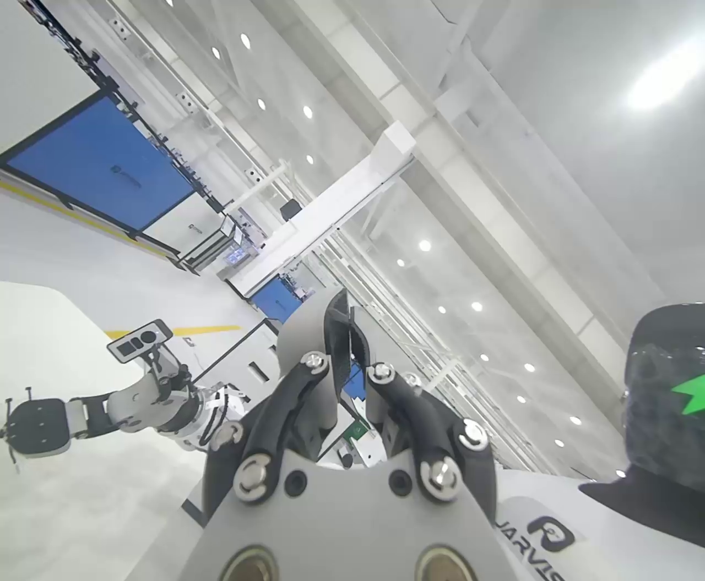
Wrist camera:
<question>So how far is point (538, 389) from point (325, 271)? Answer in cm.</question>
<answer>429.1 centimetres</answer>
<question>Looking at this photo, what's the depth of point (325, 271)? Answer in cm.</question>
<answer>528.3 centimetres</answer>
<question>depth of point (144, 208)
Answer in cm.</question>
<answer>256.2 centimetres</answer>
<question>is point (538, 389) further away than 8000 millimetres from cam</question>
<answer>no</answer>
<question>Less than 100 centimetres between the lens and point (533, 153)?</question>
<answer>no</answer>
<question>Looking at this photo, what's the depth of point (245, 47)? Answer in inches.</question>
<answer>133.7 inches</answer>
